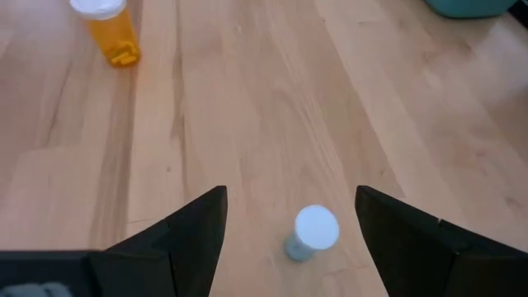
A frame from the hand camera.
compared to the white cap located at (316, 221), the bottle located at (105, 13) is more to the left in this shot.
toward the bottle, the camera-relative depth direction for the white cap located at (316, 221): farther
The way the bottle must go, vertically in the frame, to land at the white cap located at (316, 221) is down.
